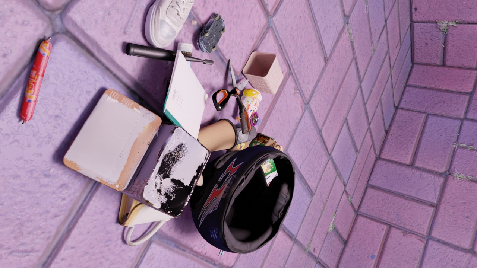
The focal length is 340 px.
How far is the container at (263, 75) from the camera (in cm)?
109.2
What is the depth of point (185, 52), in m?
0.81
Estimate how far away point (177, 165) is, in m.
0.85
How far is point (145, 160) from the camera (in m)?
0.66
